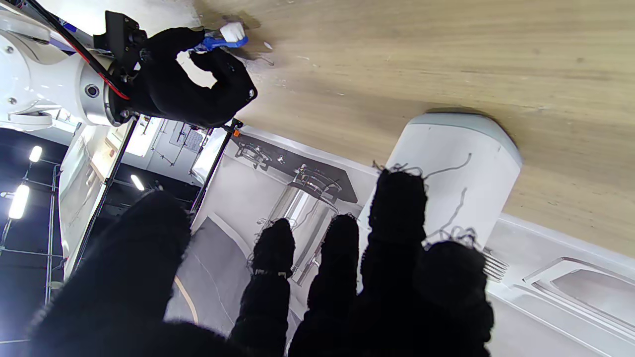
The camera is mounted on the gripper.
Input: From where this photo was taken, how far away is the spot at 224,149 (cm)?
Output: 118 centimetres
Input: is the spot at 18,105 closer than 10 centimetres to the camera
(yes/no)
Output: no
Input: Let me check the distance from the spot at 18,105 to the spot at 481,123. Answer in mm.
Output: 409 millimetres
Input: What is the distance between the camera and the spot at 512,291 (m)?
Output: 0.46 metres
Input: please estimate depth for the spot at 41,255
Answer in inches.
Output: 142 inches
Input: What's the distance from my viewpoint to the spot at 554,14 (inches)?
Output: 4 inches
